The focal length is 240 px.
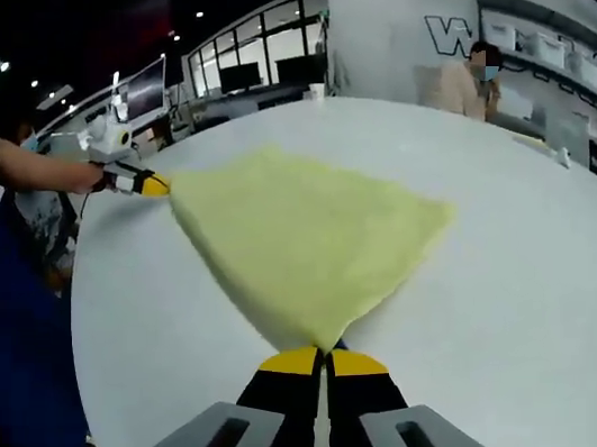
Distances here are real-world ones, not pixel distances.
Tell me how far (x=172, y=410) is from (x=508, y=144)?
84.6cm

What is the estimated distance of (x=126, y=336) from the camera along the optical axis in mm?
164

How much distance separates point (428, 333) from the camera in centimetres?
13.8

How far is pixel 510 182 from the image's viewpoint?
0.288 m

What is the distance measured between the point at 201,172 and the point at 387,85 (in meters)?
2.471

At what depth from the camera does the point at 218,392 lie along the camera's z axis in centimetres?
12.5

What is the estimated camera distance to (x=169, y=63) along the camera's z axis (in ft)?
6.416

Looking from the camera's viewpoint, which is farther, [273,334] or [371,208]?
[371,208]

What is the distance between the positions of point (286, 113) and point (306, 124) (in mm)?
230

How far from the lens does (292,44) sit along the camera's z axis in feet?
10.438

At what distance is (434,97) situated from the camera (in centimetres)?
108.0

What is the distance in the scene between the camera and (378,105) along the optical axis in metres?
0.850

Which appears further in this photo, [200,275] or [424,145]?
[424,145]

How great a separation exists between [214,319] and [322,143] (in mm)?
408

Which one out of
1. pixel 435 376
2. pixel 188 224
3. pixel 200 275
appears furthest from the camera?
pixel 188 224

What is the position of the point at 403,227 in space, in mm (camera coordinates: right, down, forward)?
(105, 3, 224)

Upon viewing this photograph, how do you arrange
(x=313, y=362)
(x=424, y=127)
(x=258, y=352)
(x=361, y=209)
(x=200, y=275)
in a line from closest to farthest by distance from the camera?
(x=313, y=362)
(x=258, y=352)
(x=200, y=275)
(x=361, y=209)
(x=424, y=127)

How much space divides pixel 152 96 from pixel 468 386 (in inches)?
45.44

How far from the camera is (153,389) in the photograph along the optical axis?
124 millimetres

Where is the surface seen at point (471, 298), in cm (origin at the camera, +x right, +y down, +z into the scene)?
(14.1, 5.9, 15.1)

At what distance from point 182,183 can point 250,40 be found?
480.6 centimetres

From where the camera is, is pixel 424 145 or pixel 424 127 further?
pixel 424 127

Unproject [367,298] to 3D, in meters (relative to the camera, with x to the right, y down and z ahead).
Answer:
(0.049, 0.053, 0.161)
